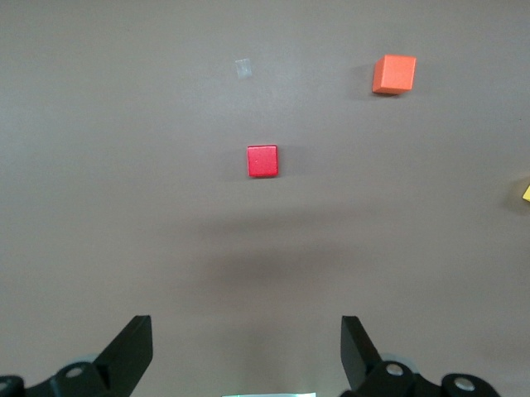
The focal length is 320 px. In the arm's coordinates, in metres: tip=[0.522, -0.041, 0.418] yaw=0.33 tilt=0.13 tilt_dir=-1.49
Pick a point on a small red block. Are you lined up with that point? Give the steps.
Small red block: at (262, 157)
Where the gripper would land: (269, 187)
Error right in the image ≈ -0.009 m
Error up in the image ≈ 0.056 m
Image right, in the arm's axes = (cos(yaw), sin(yaw)) = (cos(0.33), sin(0.33)) = (0.946, 0.324)
Image up, in the arm's axes = (-sin(yaw), cos(yaw)) = (-0.324, 0.946)
Move = error right * image right + error up * image up = -0.009 * (0.946, 0.324) + 0.056 * (-0.324, 0.946) = (-0.027, 0.050) m
New position = tip + move = (0.522, -0.041) + (-0.027, 0.050) = (0.495, 0.009) m
Distance to move = sqrt((-0.027)^2 + 0.050^2) = 0.057 m
Lined up (within 0.02 m)? 0.057 >= 0.02, so no
